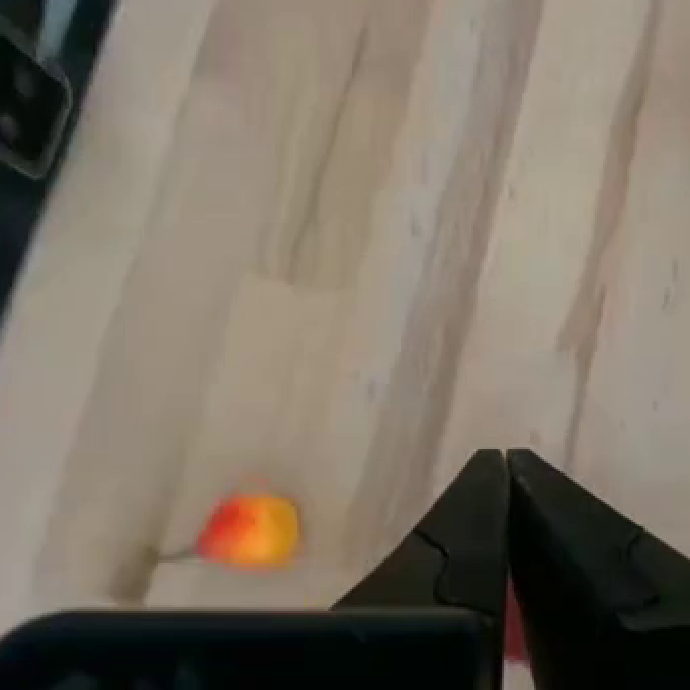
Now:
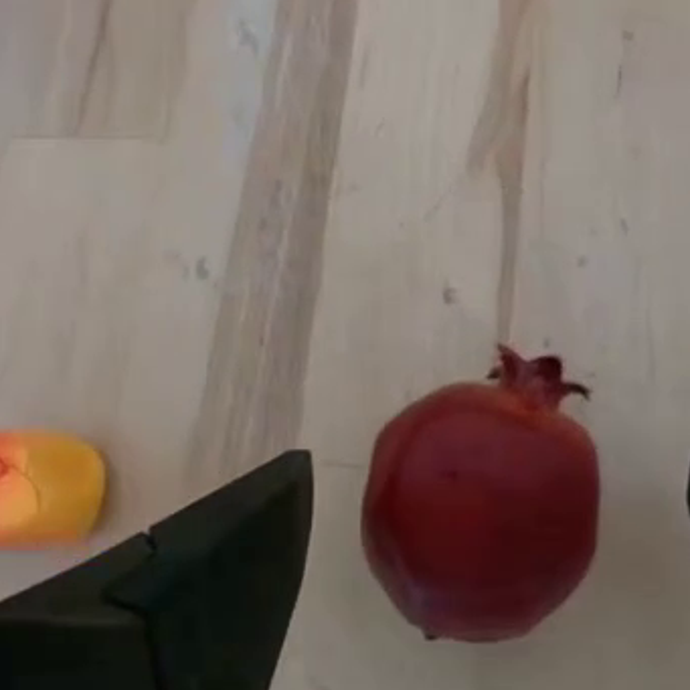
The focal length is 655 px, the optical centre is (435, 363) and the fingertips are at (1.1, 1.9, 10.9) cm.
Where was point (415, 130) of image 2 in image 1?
[525, 316]
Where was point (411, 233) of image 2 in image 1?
[514, 387]
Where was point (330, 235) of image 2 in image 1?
[460, 384]
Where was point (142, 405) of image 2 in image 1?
[321, 477]
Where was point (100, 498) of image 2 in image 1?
[296, 536]
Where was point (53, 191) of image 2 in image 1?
[271, 316]
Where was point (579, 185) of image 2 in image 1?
[629, 372]
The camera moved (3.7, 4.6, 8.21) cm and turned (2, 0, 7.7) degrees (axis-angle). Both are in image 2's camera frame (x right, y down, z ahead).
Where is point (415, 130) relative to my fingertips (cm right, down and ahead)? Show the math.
Match in image 1: (525, 316)
Lens distortion: small
With the camera's turn undone = (525, 316) rotated by (-2, 0, -7.7) degrees = (519, 327)
Shift in y = 327 - 130 = 197 px
Pixels from centre = 327 - 363 = -36 px
Depth = (focal length * move down - pixels from centre * move ahead) / shift = (655 * 4.6 - (-36) * 8.21) / 197 = (3013 - (-295.56)) / 197 = 3308.56 / 197 = 16.8 cm
Right of the camera = (x - centre x) * depth / focal length = (415 - 435) * 16.8 / 655 = -0.5 cm
Down from the camera = (y - centre y) * depth / focal length = (130 - 363) * 16.8 / 655 = -6.0 cm
Offset = (right, down, depth) - fingertips = (-0.5, -6.0, 16.8) - (1.1, 1.9, 10.9) = (-1.6, -7.9, 5.9) cm
Is that point where the fingertips would close? no
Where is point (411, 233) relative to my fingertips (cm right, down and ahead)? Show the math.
Match in image 1: (514, 387)
Lens distortion: small
With the camera's turn undone = (514, 387) rotated by (-2, 0, -7.7) degrees = (518, 399)
Shift in y = 399 - 233 = 166 px
Pixels from centre = 399 - 363 = 36 px
Depth = (focal length * move down - pixels from centre * move ahead) / shift = (655 * 4.6 - 36 * 8.21) / 166 = (3013 - 295.56) / 166 = 2717.44 / 166 = 16.4 cm
Right of the camera = (x - centre x) * depth / focal length = (411 - 435) * 16.4 / 655 = -0.6 cm
Down from the camera = (y - centre y) * depth / focal length = (233 - 363) * 16.4 / 655 = -3.3 cm
Offset = (right, down, depth) - fingertips = (-0.6, -3.3, 16.4) - (1.1, 1.9, 10.9) = (-1.7, -5.2, 5.5) cm
Is that point where the fingertips would close? no
